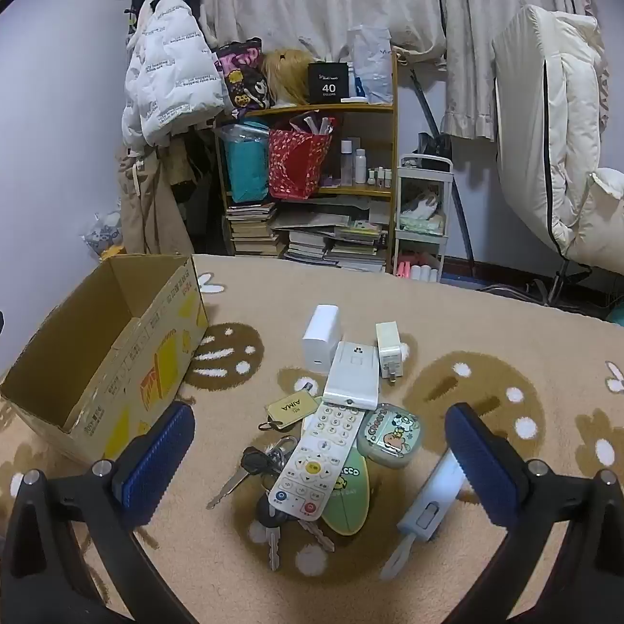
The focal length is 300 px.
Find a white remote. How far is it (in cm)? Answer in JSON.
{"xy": [316, 461], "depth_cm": 21.7}
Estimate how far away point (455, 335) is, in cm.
35.9
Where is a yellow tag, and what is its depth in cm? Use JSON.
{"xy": [290, 408], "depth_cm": 28.1}
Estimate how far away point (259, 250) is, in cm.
120.2
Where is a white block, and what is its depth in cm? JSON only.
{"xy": [323, 342], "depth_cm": 30.3}
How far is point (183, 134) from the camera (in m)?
0.95
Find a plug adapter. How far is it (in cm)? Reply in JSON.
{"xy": [390, 350], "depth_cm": 29.3}
